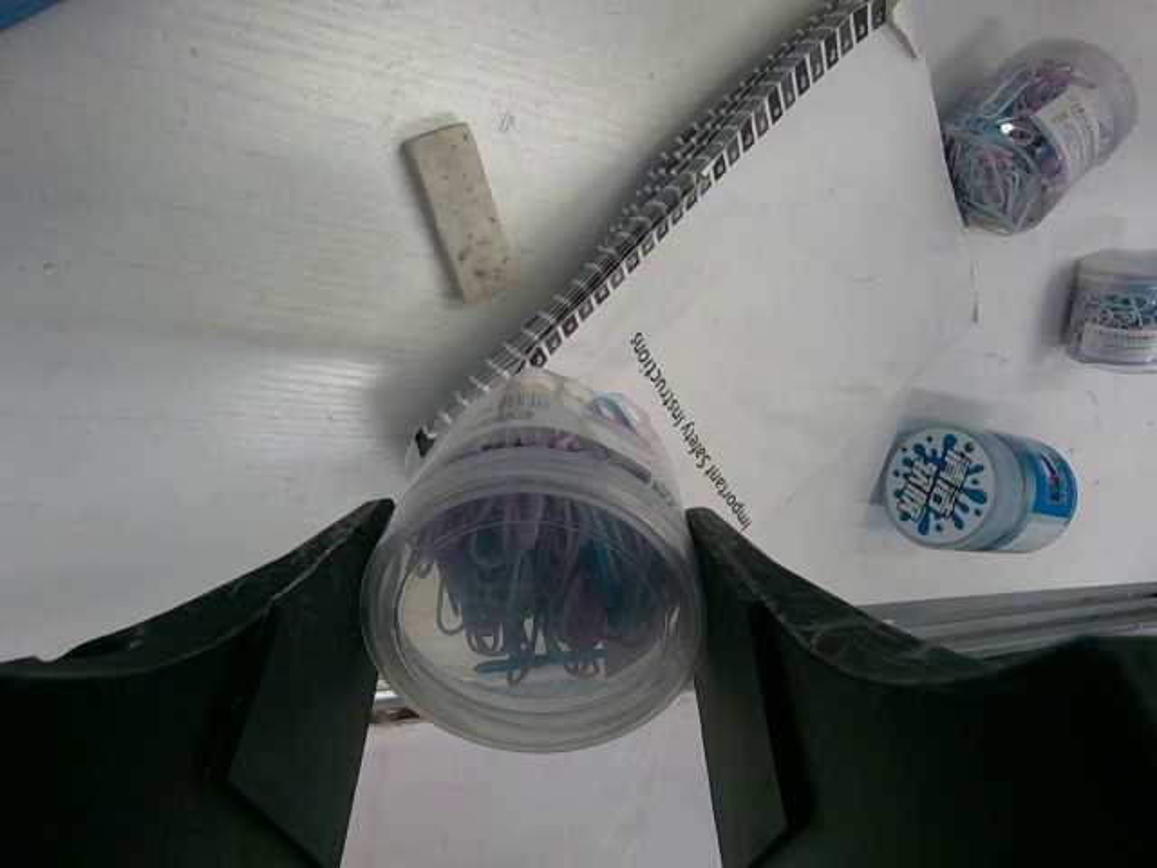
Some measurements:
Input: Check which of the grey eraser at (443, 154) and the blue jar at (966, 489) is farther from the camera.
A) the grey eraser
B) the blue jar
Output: B)
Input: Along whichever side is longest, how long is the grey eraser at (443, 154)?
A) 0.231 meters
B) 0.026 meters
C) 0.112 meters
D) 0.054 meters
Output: D)
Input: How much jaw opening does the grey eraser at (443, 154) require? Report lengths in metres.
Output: 0.020 meters
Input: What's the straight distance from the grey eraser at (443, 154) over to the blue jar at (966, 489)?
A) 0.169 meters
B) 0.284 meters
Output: B)
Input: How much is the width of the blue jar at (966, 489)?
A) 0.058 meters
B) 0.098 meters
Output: A)
